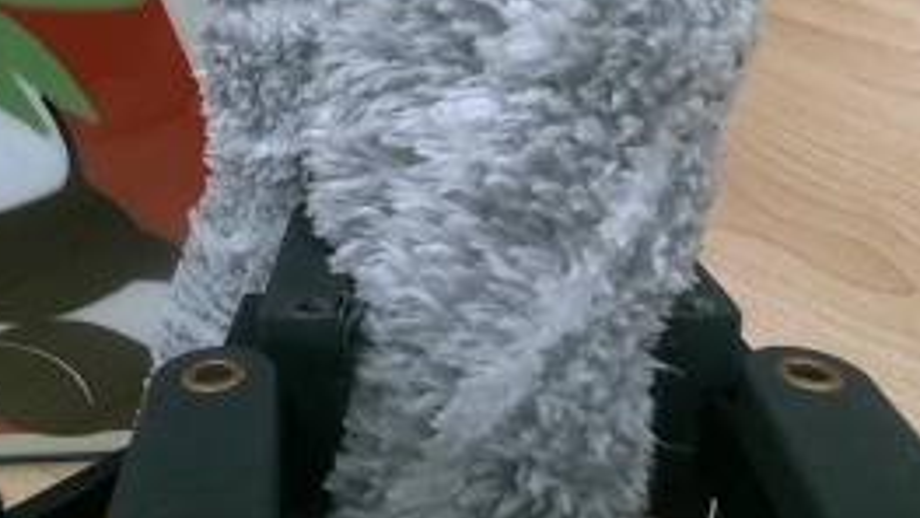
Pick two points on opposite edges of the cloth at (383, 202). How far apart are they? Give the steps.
Physical size: about 5.8 cm
Endpoints: (207, 191), (700, 222)
Size in the image = sqrt((700 - 207)^2 + (222 - 191)^2) = 494 px
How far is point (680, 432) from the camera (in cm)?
7.7
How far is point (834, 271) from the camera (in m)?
0.176
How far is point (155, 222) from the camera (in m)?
0.123
